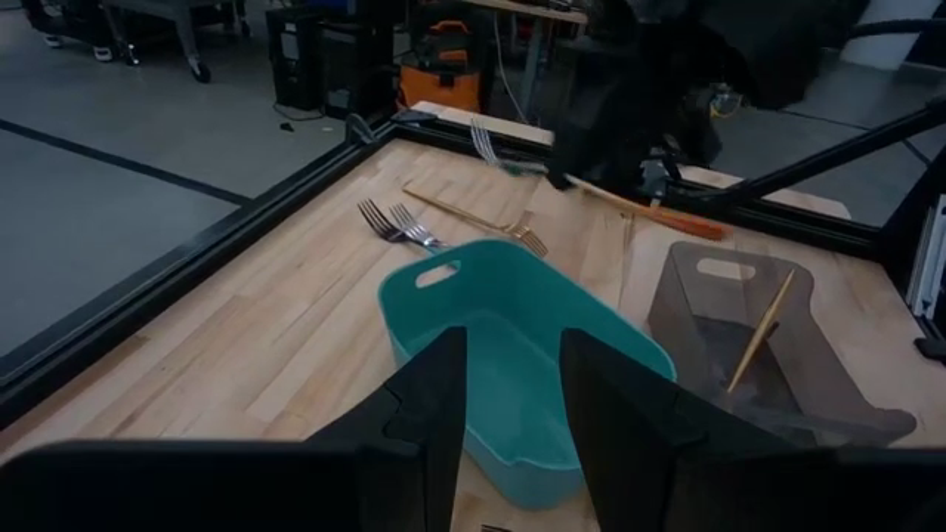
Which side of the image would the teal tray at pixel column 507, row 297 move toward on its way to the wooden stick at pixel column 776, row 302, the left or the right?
right

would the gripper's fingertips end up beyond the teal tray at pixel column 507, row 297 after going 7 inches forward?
Nope

